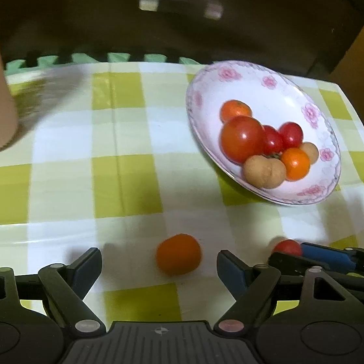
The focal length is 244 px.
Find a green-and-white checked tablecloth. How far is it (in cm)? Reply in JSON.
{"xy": [64, 186], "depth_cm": 19.2}
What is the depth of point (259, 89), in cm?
26.0
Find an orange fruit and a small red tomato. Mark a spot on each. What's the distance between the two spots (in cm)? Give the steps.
Orange fruit: at (179, 254), depth: about 16.1 cm
Small red tomato: at (287, 247), depth: about 17.1 cm
Difference across the image: about 8.7 cm
Depth difference = 17.1 - 16.1 = 1.0 cm
Straight-line distance = sqrt(difference across the image^2 + depth difference^2) = sqrt(8.7^2 + 1.0^2) = 8.8 cm
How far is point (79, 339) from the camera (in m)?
0.056
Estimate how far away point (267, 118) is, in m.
0.252
